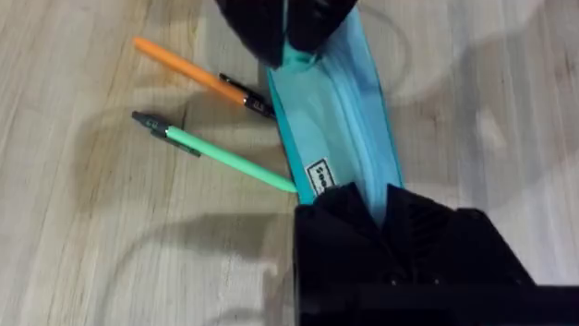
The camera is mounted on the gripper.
**Question:** Estimate depth: the spot at column 447, row 66.
[a] 0.543 meters
[b] 0.301 meters
**Answer:** b

**Question:** Need depth of the slim orange pen near column 194, row 75 from the camera.
[a] 0.281 meters
[b] 0.596 meters
**Answer:** a

**Question:** Along the viewing direction, how far away is the spot at column 242, row 54?
[a] 0.194 meters
[b] 0.127 meters
[c] 0.297 meters
**Answer:** c

